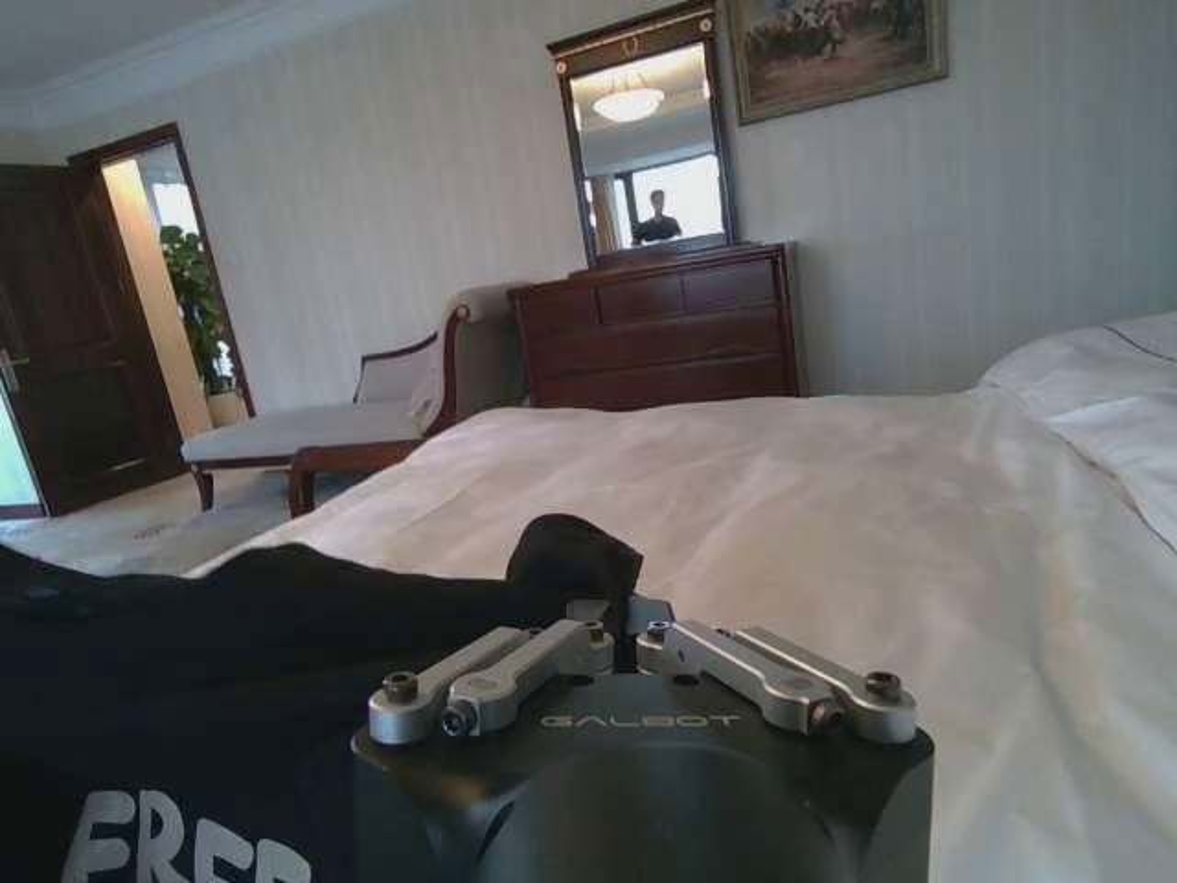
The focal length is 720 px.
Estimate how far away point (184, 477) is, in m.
4.587
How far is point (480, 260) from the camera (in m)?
3.590
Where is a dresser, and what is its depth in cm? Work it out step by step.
Location: (696, 326)
Edge pixels: (523, 343), (794, 318)
Size in pixels = √((794 − 523)² + (343 − 318)²) = 272 px
Actual size ≈ 112.5 cm
Distance = focal length × actual size / size in pixels = 720 × 112.5 / 272 = 297.8 cm
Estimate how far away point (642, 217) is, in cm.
325.1
